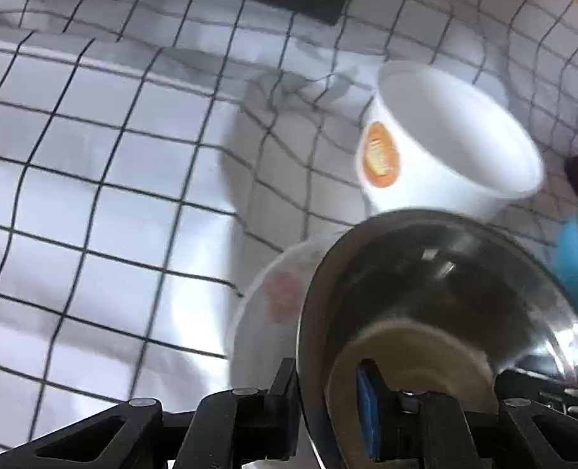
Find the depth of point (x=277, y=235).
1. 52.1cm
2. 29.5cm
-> 2.
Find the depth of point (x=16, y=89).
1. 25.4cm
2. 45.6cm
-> 1.
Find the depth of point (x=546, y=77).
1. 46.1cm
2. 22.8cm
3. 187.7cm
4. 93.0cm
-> 1.
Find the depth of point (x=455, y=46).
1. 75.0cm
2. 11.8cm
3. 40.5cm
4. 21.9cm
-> 3.
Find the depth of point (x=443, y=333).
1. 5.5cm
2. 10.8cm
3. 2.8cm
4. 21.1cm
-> 4.
